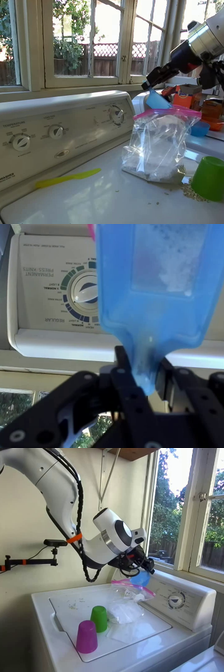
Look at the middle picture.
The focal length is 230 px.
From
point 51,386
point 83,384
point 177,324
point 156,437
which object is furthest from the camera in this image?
point 51,386

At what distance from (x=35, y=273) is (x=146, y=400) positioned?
0.309 metres

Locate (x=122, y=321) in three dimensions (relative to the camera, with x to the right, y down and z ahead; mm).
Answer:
(7, -10, 158)

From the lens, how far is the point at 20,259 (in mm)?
341

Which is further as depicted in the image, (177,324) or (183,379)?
(177,324)

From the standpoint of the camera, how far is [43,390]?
0.587m

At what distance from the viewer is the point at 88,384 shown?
0.112m

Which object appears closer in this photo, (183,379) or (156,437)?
(156,437)

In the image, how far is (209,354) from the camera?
37.2cm

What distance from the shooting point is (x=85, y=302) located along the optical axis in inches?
13.85

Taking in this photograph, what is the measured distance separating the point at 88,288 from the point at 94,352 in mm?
107

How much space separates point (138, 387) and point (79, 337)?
0.271 m

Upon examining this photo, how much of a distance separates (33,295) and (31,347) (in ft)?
0.273

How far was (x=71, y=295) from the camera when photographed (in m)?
0.354

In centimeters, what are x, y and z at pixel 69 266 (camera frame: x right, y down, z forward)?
(-6.6, -10.7, 34.6)

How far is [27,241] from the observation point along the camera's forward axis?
34.3 cm

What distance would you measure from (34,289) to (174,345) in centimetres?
26.7

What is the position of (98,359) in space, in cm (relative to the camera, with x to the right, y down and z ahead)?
(-2.4, 4.1, 40.0)

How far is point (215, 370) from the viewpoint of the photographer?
43.0 centimetres

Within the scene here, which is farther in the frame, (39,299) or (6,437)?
(39,299)

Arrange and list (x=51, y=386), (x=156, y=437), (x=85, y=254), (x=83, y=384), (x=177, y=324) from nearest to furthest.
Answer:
1. (x=156, y=437)
2. (x=83, y=384)
3. (x=177, y=324)
4. (x=85, y=254)
5. (x=51, y=386)

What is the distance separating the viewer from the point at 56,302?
1.165ft

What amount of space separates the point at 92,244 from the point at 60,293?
0.292 ft
